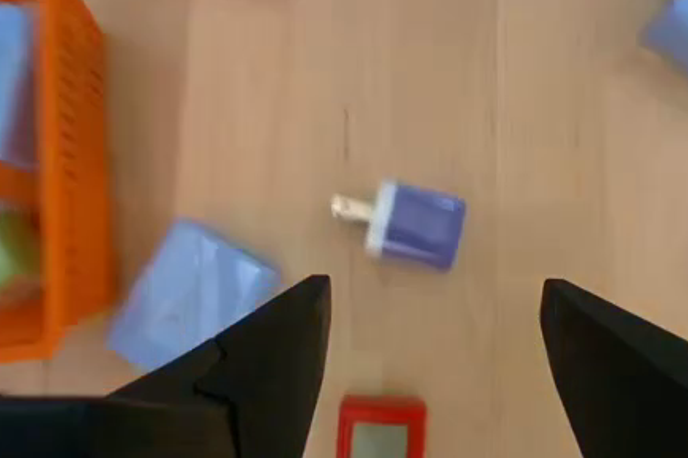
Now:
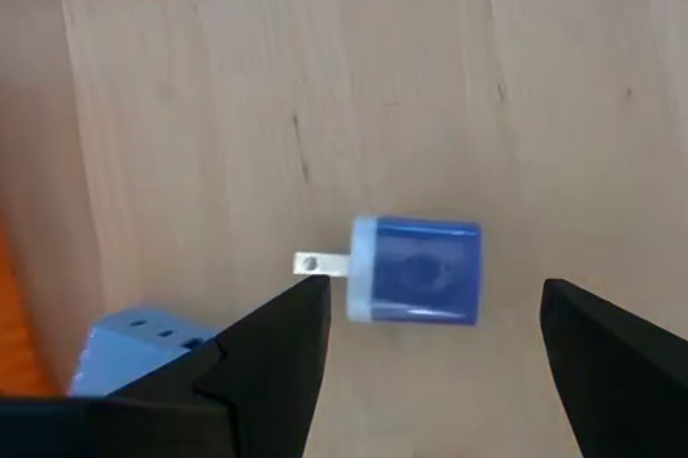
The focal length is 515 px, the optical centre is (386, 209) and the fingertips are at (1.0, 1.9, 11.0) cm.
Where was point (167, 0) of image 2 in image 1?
[270, 11]
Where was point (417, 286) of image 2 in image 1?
[417, 235]
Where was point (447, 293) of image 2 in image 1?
[436, 245]
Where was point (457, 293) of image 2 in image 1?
[442, 247]
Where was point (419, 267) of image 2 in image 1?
[420, 222]
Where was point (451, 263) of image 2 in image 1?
[442, 224]
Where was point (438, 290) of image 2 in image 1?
[430, 241]
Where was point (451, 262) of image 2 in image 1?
[442, 223]
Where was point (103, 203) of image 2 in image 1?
[189, 142]
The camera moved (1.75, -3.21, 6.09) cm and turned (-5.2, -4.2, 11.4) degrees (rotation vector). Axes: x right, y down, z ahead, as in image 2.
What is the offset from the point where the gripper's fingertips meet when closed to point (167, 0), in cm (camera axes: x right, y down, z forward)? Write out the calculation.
In image 1: (270, 11)
Lens distortion: small
With the camera's turn undone = (270, 11) rotated by (5.2, 4.2, -11.4) degrees = (263, -16)
Shift in x = 263 - 167 = 96 px
Pixels from centre = 263 - 386 = -123 px
Depth = (focal length * move right - pixels from centre * move ahead) / shift = (515 * 1.75 - (-123) * 6.09) / 96 = (901.25 - (-749.07)) / 96 = 1650.32 / 96 = 17.2 cm
Right of the camera = (x - centre x) * depth / focal length = (167 - 386) * 17.2 / 515 = -7.3 cm
Down from the camera = (y - centre y) * depth / focal length = (0 - 209) * 17.2 / 515 = -7.0 cm
From the fingertips = (right, down, depth) - fingertips = (-7.3, -7.0, 17.2) - (1.0, 1.9, 11.0) = (-8.3, -8.9, 6.2) cm
Between the fingers? no
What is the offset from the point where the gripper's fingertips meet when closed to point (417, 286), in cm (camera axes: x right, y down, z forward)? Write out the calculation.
In image 1: (417, 235)
Lens distortion: small
With the camera's turn undone = (417, 235) rotated by (5.2, 4.2, -11.4) degrees = (455, 178)
Shift in y = 178 - 286 = -108 px
Pixels from centre = 178 - 209 = -31 px
Depth = (focal length * move down - pixels from centre * move ahead) / shift = (515 * (-3.21) - (-31) * 6.09) / (-108) = (-1653.15 - (-188.79)) / (-108) = -1464.36 / (-108) = 13.6 cm
Right of the camera = (x - centre x) * depth / focal length = (417 - 386) * 13.6 / 515 = 0.8 cm
Down from the camera = (y - centre y) * depth / focal length = (286 - 209) * 13.6 / 515 = 2.0 cm
From the fingertips = (right, down, depth) - fingertips = (0.8, 2.0, 13.6) - (1.0, 1.9, 11.0) = (-0.2, 0.1, 2.6) cm
Between the fingers? no
